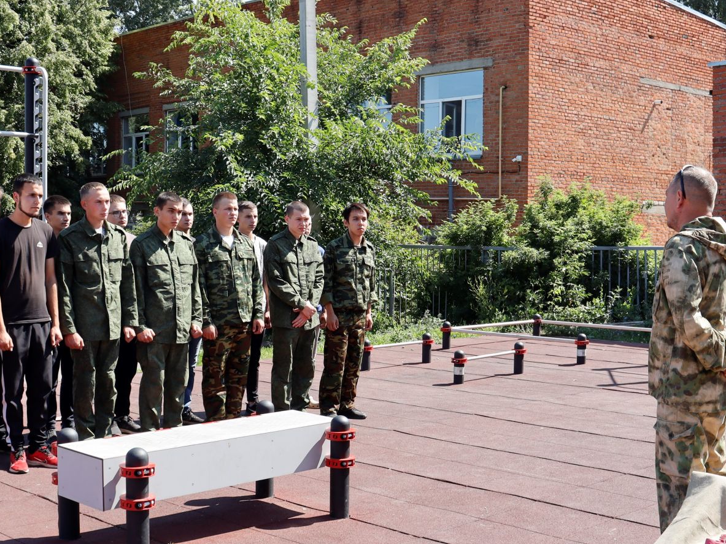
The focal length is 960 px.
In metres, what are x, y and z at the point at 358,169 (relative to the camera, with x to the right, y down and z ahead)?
(-0.09, -1.76, 16.71)

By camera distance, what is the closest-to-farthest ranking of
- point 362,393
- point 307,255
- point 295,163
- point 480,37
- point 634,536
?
point 634,536
point 307,255
point 362,393
point 295,163
point 480,37

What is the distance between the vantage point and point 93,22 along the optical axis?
1161 inches

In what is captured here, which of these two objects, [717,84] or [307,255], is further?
[717,84]

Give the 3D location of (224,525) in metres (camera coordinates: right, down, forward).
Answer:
(-0.88, 1.63, 6.09)

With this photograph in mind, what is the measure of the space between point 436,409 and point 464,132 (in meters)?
13.1

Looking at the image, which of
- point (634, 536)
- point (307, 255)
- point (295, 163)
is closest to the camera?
point (634, 536)

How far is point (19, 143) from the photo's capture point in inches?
1113

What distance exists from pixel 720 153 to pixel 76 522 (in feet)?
52.8

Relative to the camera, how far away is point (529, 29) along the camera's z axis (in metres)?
20.9

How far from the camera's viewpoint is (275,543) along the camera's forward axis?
5719 mm

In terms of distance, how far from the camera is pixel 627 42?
23.5 meters

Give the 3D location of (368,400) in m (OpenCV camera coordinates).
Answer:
(0.06, 1.42, 10.63)

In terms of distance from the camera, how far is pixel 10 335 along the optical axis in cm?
737

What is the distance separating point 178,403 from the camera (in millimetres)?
8100

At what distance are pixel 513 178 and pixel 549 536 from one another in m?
16.0

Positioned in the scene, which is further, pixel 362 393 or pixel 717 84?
pixel 717 84

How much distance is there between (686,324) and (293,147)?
39.2ft

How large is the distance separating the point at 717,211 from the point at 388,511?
14992mm

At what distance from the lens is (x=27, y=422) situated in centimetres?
855

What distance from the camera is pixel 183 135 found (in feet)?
58.0

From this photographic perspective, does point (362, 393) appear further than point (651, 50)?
No

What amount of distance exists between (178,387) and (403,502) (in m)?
2.47
